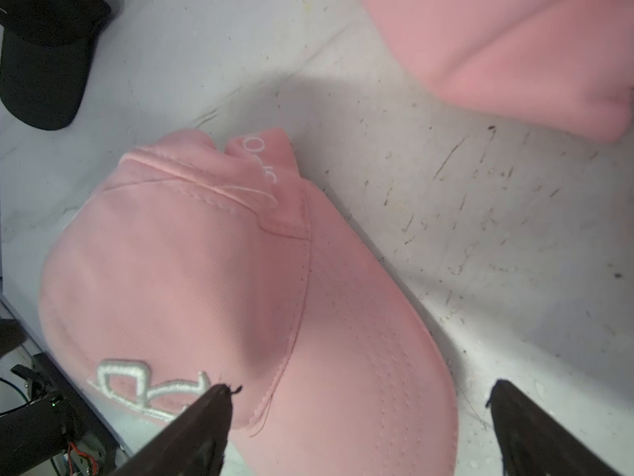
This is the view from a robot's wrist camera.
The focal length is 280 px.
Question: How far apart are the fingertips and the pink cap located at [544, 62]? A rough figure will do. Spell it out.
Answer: five inches

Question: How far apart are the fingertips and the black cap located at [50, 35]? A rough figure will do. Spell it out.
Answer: fourteen inches

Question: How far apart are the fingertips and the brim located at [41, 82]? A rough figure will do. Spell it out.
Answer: sixteen inches

